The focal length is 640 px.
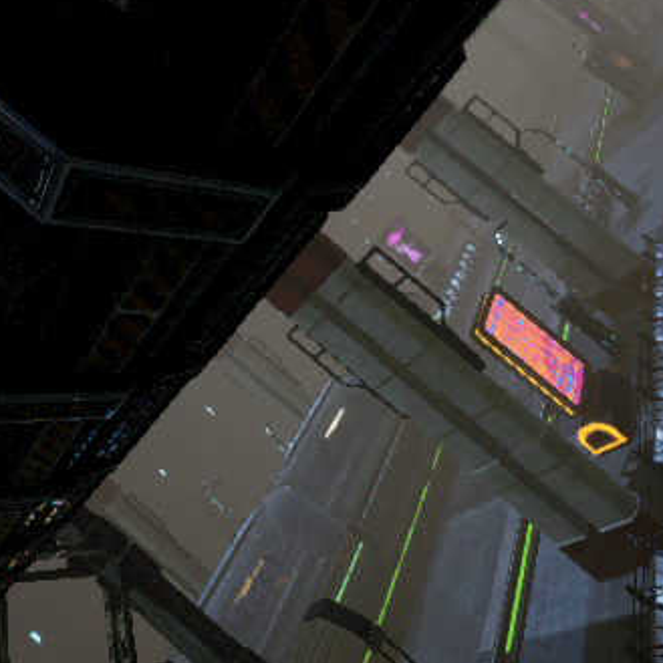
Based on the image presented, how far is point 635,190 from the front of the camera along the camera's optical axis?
105 ft

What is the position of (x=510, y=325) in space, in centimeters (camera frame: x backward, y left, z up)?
(-3597, -891, 54)

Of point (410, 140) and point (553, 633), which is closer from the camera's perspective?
point (553, 633)

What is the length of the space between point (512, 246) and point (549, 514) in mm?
32159

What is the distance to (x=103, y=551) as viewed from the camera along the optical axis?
984cm

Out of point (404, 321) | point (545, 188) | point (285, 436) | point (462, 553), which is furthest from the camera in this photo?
point (285, 436)

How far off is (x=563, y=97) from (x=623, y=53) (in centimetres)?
2568

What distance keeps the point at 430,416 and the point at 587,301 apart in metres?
13.5

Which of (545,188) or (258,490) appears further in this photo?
(258,490)

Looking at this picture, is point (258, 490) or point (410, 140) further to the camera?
point (258, 490)

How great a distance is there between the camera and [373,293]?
1408cm

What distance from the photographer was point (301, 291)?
48.1 feet

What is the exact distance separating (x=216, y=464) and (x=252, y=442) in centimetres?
347

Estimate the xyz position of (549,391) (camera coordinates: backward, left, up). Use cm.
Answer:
(-1903, -564, -151)

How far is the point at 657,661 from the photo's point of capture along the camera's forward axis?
1286 centimetres

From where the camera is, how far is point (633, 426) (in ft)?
64.0

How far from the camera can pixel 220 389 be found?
46.6m

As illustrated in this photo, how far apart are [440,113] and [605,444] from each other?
11237 mm

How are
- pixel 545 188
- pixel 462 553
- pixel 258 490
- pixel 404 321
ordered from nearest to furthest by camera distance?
pixel 404 321 < pixel 545 188 < pixel 462 553 < pixel 258 490

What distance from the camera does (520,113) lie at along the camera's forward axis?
3094 inches

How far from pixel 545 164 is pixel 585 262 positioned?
3569 centimetres

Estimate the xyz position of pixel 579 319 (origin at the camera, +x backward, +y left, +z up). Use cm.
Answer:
(-2195, -746, 53)

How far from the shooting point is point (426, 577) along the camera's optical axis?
24.9m
